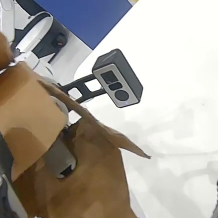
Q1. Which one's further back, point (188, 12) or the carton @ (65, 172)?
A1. point (188, 12)

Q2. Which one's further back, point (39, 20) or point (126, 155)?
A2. point (39, 20)

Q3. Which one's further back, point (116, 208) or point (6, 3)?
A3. point (6, 3)

